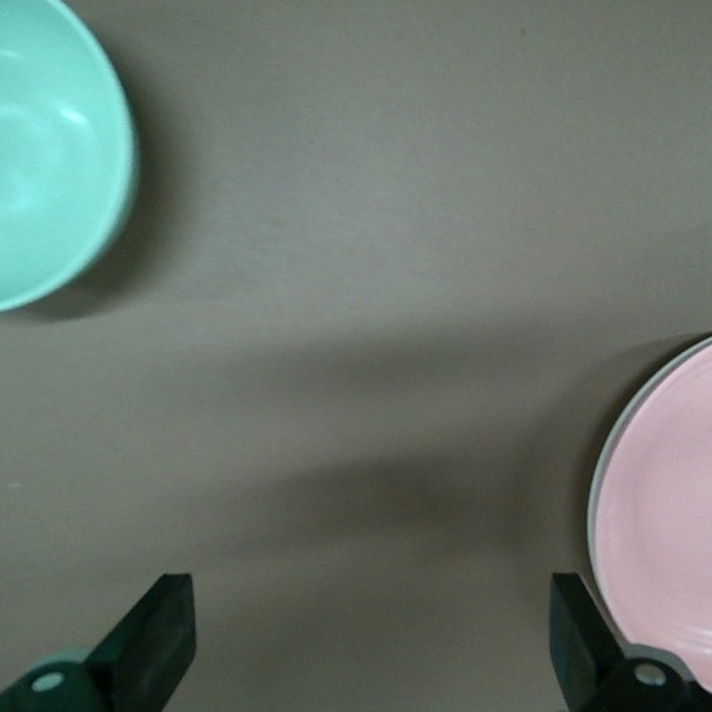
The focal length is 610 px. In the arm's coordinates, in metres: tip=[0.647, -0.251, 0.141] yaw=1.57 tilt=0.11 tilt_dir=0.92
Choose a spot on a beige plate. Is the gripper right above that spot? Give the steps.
Beige plate: pixel (611, 455)
Going straight down, the gripper lands at: (367, 439)
Error right in the image ≈ 0.119 m
Error up in the image ≈ -0.007 m
Image right, in the arm's axes = (cos(yaw), sin(yaw)) = (cos(1.57), sin(1.57)) = (0.001, 1.000)
Image up, in the arm's axes = (-sin(yaw), cos(yaw)) = (-1.000, 0.001)
Move = error right · image right + error up · image up = 0.119 · (0.001, 1.000) + (-0.007) · (-1.000, 0.001) = (0.007, 0.119) m
Target = tip + move = (0.647, -0.251) + (0.007, 0.119) = (0.654, -0.132) m
Length of the move = √(0.007² + 0.119²) = 0.119 m
Lined up (within 0.02 m)? 0.119 ≥ 0.02, so no
